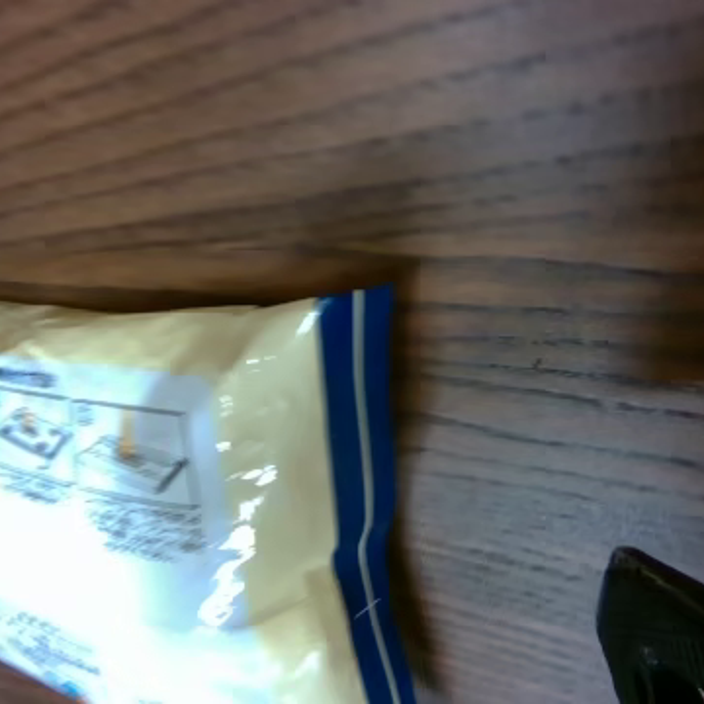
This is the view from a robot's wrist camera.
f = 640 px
**Question:** Tell me which way, left or right, the TCP should go for the packet. Tell me briefly.
**Answer:** Left, I think.

**Question:** Along the line the hand is pointing, how far ahead of the fingertips does the packet lie? In centimetres, please. Tell me briefly.
**Answer:** Something like 4.0 centimetres.

